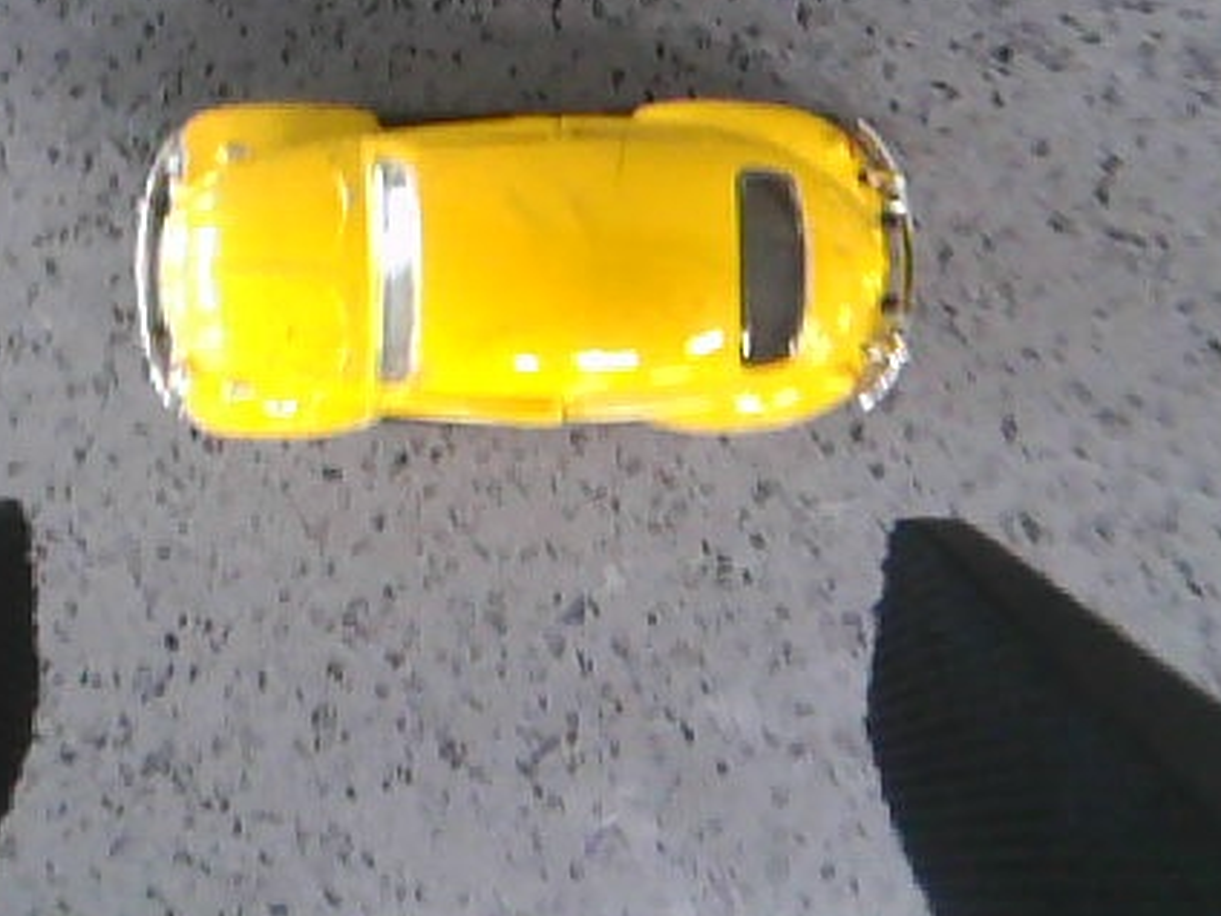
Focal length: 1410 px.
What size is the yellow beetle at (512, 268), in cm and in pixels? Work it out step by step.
Real span: about 11.5 cm
Edges: (136, 271), (911, 266)
Span in the image = sqrt((911 - 136)^2 + (271 - 266)^2) = 775 px
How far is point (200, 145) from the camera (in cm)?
20.4
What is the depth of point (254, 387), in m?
0.200
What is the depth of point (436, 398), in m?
0.190
